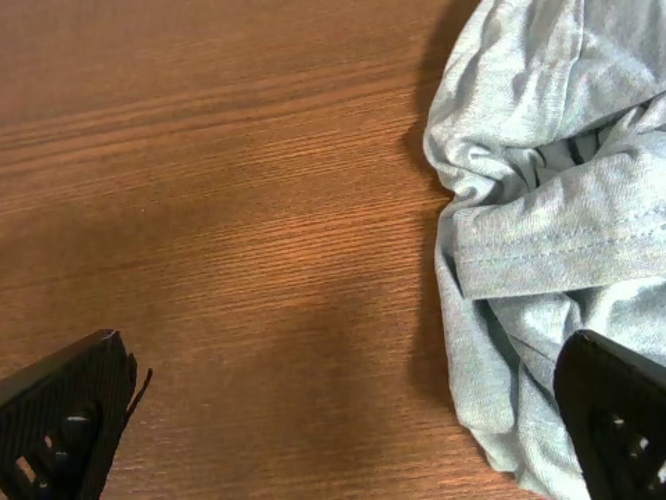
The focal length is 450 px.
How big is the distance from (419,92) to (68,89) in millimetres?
211

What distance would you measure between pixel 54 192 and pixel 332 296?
16.4 cm

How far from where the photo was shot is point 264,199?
0.719 ft

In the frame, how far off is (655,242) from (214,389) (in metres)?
0.168

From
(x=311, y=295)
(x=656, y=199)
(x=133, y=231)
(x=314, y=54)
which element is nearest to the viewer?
(x=656, y=199)

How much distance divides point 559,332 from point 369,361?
0.071 metres

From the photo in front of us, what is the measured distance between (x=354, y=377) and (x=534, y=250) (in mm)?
83

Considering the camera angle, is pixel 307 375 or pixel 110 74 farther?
pixel 110 74

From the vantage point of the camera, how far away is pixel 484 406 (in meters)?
0.145

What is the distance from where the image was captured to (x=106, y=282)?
0.214 meters

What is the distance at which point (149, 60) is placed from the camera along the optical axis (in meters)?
0.275

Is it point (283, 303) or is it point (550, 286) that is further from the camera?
point (283, 303)

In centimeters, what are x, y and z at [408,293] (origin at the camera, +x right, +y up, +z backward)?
(3.2, -1.8, -18.8)

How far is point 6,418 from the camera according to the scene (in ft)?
0.211

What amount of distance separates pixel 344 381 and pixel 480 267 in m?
0.069

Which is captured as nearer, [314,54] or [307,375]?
[307,375]

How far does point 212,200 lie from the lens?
0.733 feet

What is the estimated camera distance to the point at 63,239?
0.749 ft

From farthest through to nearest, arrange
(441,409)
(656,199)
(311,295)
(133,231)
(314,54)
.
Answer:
1. (314,54)
2. (133,231)
3. (311,295)
4. (441,409)
5. (656,199)

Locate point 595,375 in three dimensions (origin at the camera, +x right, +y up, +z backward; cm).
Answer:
(5.0, -2.4, -8.3)

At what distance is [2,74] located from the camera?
0.291 metres

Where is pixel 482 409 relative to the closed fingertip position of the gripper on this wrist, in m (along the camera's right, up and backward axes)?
(0.047, -0.017, -0.050)

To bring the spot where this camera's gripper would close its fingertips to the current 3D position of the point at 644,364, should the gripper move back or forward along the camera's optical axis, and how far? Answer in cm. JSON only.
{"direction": "back", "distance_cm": 2.0}

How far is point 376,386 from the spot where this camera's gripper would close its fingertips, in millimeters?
84

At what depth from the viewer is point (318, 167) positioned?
222 mm

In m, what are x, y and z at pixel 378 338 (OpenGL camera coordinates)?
(0.018, -0.036, -0.183)

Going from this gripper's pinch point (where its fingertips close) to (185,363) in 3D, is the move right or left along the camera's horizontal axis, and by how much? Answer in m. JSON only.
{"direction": "left", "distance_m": 0.064}
